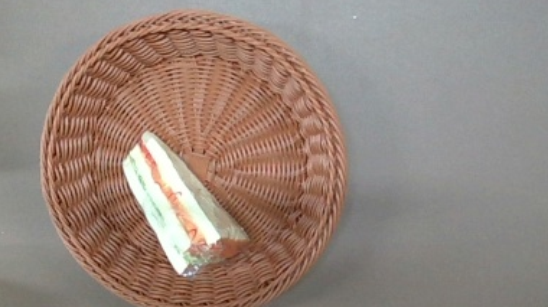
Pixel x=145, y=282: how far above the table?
roughly 35 millimeters
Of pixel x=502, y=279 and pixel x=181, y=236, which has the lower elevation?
pixel x=502, y=279
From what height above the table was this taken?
roughly 574 millimeters
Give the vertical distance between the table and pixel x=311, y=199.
roughly 27 millimeters
